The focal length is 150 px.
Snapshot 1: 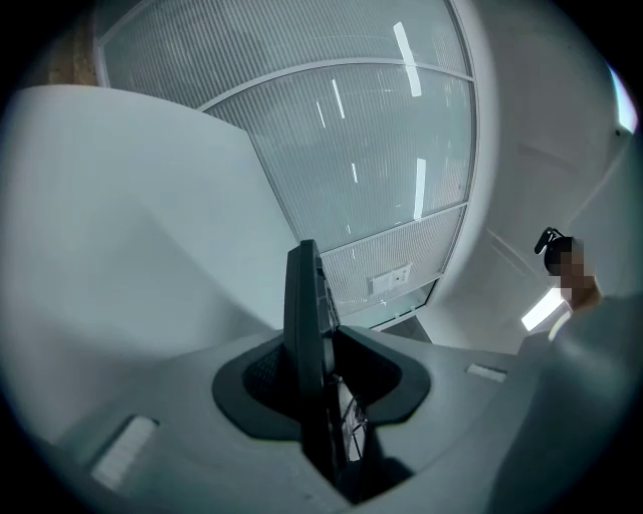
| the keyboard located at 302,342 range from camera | 7.6 cm |
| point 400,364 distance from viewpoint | 5.4 cm |
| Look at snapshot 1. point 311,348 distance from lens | 7.4 cm |
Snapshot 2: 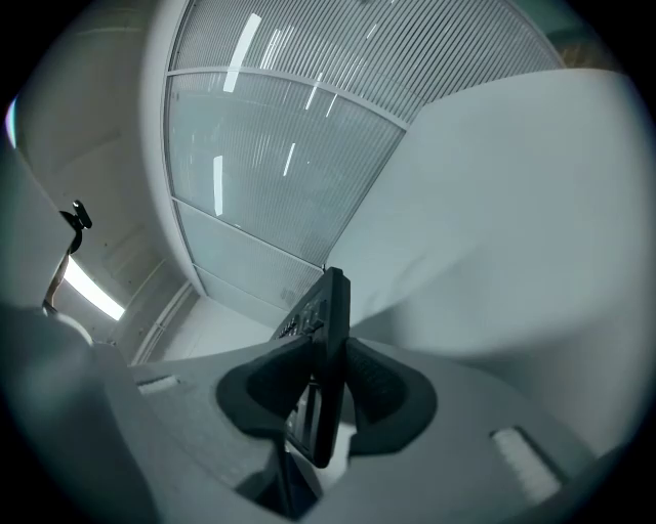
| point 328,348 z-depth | 9.0 cm |
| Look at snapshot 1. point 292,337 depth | 8.0 cm |
